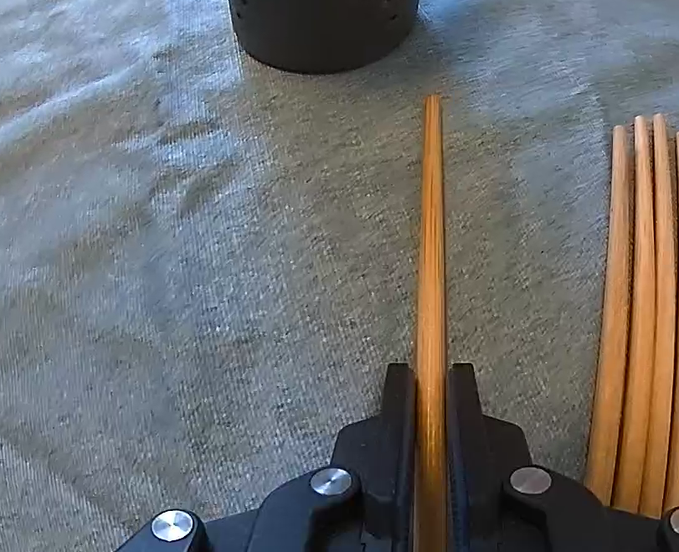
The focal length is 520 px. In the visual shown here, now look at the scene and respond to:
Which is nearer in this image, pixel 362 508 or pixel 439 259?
pixel 362 508

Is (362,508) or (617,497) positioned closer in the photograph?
(362,508)

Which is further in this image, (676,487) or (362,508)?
(676,487)

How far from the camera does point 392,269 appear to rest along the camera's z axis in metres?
0.142

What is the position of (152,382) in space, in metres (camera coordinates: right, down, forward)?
(-0.051, 0.029, 0.132)

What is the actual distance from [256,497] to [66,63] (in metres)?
0.189

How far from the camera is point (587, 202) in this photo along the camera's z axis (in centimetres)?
14.8

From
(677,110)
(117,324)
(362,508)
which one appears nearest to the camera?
(362,508)

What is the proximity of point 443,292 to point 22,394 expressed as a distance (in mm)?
129

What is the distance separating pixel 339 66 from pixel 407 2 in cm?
3.3

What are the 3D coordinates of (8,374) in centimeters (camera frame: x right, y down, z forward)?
(-10.4, 3.1, 13.4)

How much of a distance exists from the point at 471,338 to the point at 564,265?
0.037 meters

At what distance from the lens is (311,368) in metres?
0.132

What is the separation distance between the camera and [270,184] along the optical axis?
156mm

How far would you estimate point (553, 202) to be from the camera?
5.84 inches

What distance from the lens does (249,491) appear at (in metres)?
0.119

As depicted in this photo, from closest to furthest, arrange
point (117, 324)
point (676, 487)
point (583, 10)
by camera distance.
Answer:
1. point (676, 487)
2. point (117, 324)
3. point (583, 10)

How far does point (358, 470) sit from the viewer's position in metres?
0.087

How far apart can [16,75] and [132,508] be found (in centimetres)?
19.0

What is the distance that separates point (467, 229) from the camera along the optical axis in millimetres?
146

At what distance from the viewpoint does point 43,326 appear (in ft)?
0.459

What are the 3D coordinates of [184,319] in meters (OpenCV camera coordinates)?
(-0.043, 0.012, 0.138)

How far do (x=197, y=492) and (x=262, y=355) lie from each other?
0.133 ft
